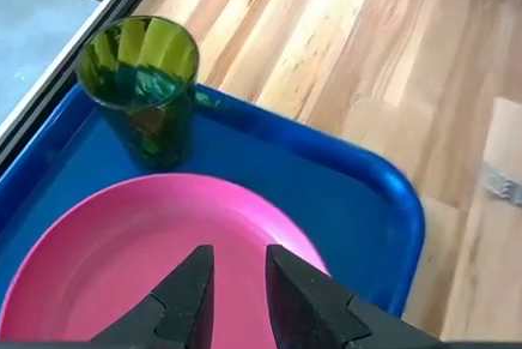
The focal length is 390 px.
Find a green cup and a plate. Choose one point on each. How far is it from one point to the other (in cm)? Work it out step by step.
Green cup: pixel (138, 59), depth ≈ 32.9 cm
Plate: pixel (114, 246), depth ≈ 32.5 cm
Offset across the image ≈ 15.9 cm
Depth offset = 32.9 − 32.5 = 0.4 cm
Straight-line distance = √(offset across the image² + depth offset²) = √(15.9² + 0.4²) = 15.9 cm
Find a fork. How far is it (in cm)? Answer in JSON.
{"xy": [510, 191], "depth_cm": 35.6}
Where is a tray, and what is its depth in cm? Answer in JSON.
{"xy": [334, 186], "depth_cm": 36.2}
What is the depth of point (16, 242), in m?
0.346
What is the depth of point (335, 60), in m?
0.424
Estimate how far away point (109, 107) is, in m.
0.278
